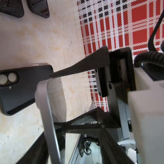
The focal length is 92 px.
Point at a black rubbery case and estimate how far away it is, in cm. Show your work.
Location: (21, 87)
Edge pixels: (21, 67), (29, 105)
Size in the image = √((29 − 21)² + (105 − 67)²) = 39 px
Physical size ≈ 7.7 cm
Depth = focal length × physical size ÷ size in the image = 92 × 7.7 ÷ 39 = 18.2 cm
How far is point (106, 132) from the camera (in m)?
0.08
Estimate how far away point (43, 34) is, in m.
0.26
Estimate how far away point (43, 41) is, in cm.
25.8
